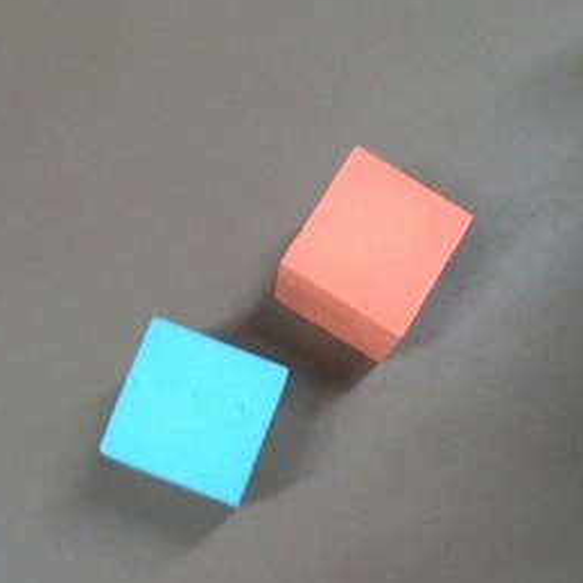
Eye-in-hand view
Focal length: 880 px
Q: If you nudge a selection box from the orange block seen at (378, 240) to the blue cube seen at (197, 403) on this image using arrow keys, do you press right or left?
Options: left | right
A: left
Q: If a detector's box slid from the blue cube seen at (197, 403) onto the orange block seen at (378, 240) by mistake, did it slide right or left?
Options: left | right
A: right
